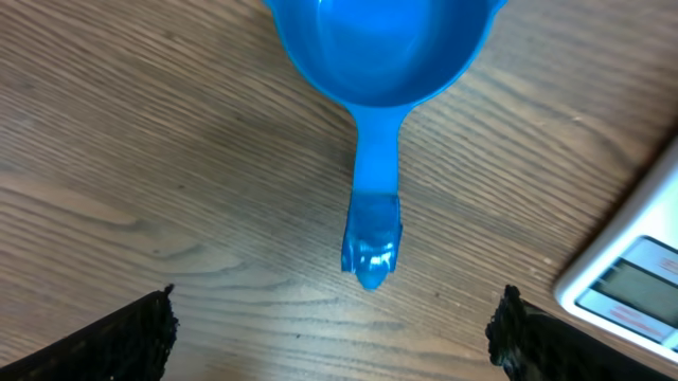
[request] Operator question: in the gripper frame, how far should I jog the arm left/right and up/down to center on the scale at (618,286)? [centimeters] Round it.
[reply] The gripper should go 16 centimetres to the right and 6 centimetres down.
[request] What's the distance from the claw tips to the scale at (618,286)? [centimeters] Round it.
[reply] About 19 centimetres straight-line.
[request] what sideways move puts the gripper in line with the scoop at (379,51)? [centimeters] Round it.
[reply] 2 centimetres to the right or so.
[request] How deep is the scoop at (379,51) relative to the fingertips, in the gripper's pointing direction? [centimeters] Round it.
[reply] Looks like 12 centimetres.
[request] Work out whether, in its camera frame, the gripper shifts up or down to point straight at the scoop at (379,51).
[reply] The answer is up.
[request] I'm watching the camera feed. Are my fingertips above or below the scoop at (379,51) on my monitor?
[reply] In the photo, the fingertips are below the scoop at (379,51).
